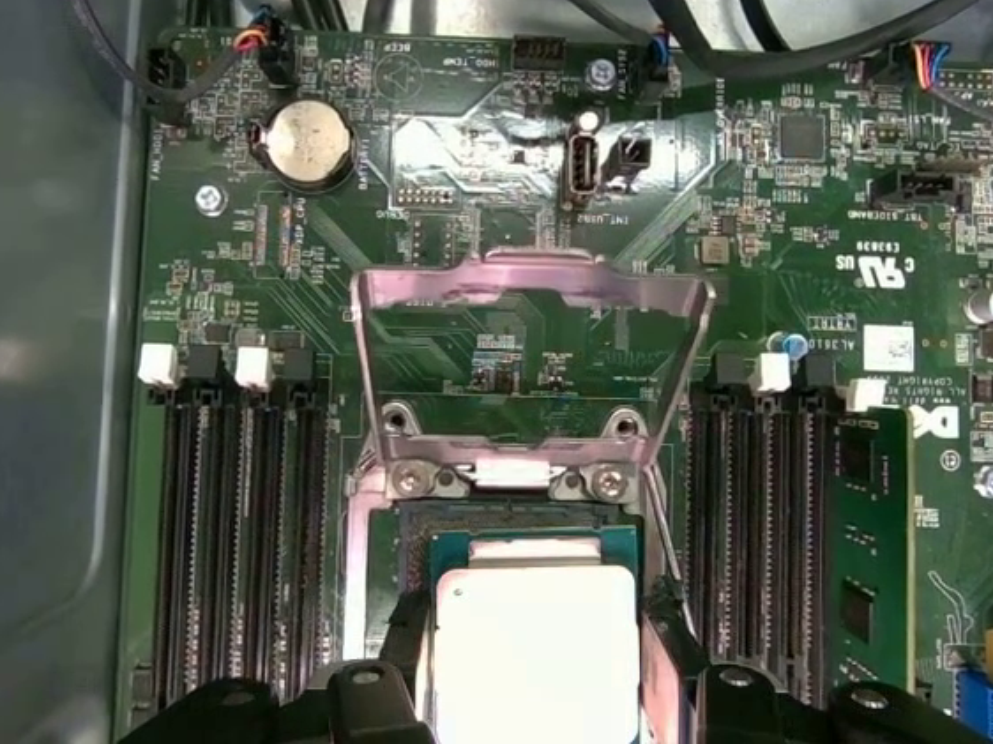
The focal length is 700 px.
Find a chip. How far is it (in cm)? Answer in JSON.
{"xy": [803, 142], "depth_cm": 17.7}
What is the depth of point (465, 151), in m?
0.174
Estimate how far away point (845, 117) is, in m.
0.179
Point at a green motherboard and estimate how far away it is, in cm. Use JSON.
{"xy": [857, 218], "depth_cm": 17.7}
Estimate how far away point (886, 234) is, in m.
0.177
